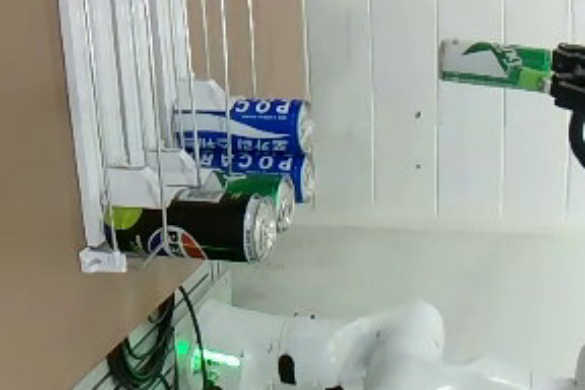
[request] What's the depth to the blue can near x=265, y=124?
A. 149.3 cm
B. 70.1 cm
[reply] B
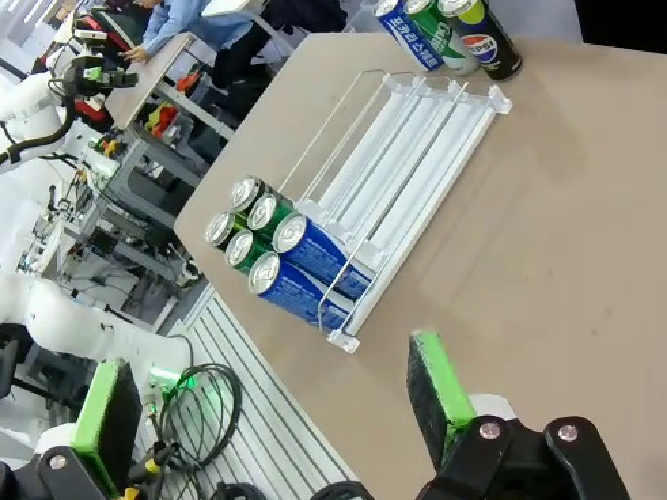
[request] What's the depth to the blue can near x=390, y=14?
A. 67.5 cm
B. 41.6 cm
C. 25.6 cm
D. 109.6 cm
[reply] A
